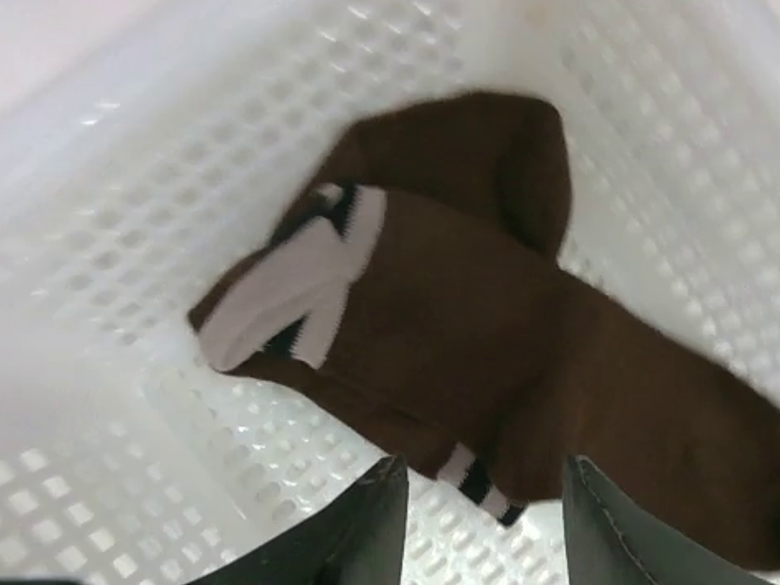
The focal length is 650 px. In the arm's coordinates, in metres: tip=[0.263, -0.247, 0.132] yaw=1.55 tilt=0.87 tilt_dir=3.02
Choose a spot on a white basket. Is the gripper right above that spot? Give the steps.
White basket: at (124, 468)
Where the gripper would land: (452, 436)
Gap right in the picture ≈ -0.114 m
Gap up in the picture ≈ -0.008 m
Picture right, in the arm's axes = (cos(yaw), sin(yaw)) = (cos(1.55), sin(1.55)) = (0.021, 1.000)
Picture up, in the arm's axes = (-sin(yaw), cos(yaw)) = (-1.000, 0.021)
Move = gap right × picture right + gap up × picture up = -0.114 × (0.021, 1.000) + (-0.008) × (-1.000, 0.021) = (0.006, -0.114) m
Target = tip + move = (0.263, -0.247) + (0.006, -0.114) = (0.269, -0.361) m
Distance to move = √(0.006² + (-0.114)²) = 0.114 m
Lined up (within 0.02 m)? 0.114 ≥ 0.02, so no
